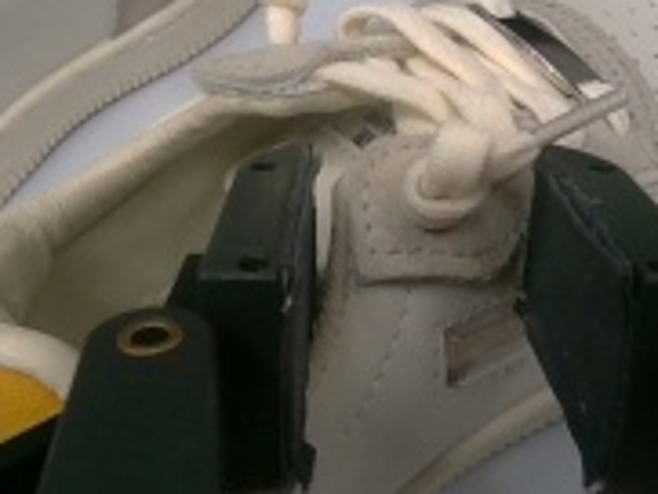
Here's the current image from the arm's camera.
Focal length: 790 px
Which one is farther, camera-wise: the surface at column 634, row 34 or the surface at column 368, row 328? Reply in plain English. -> Looks like the surface at column 634, row 34.
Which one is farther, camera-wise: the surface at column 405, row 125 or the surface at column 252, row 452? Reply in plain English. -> Looks like the surface at column 405, row 125.
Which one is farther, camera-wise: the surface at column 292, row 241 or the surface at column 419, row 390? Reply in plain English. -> Looks like the surface at column 419, row 390.
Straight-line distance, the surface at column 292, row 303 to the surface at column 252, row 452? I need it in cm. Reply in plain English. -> Close to 1.4 cm.
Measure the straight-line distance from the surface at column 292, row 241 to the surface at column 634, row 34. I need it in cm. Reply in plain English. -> I get 8.5 cm.
